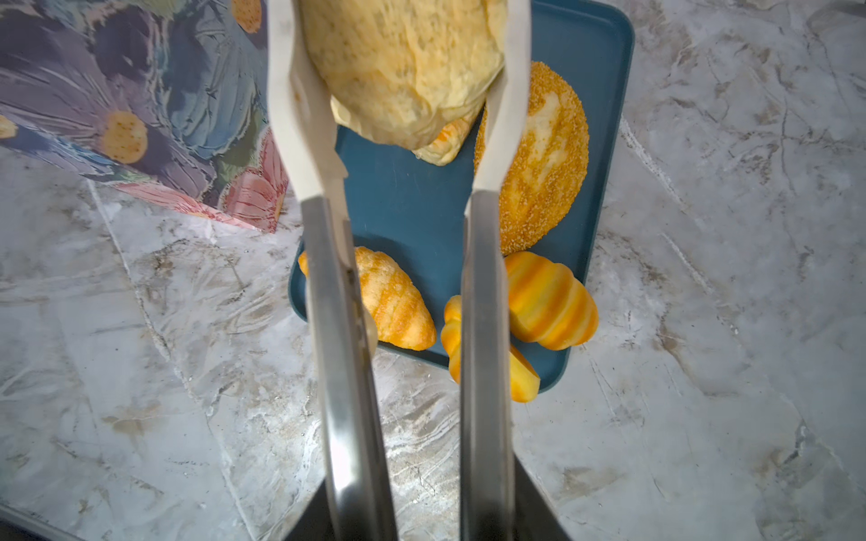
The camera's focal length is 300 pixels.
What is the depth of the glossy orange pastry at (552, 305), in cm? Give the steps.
True size ≈ 6.9 cm
Edge pixels: (549, 260), (556, 349)
Size in the image = √((556 - 549)² + (349 - 260)²) = 89 px
Distance = focal length · true size / size in the image = 300 · 6.9 / 89 = 23.3 cm
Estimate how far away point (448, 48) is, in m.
0.084
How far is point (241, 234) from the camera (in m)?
0.314
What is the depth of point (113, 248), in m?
0.317
